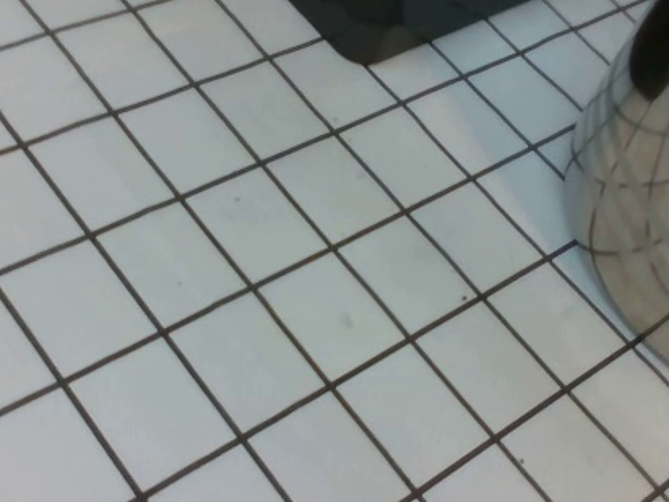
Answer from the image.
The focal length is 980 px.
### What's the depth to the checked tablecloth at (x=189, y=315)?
35.6 centimetres

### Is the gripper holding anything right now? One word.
No

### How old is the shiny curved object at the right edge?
Can't tell its age from the photo.

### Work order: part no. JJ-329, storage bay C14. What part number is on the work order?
Part no. JJ-329

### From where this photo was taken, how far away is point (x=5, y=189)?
36.9 centimetres

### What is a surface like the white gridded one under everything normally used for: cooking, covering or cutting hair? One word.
Covering

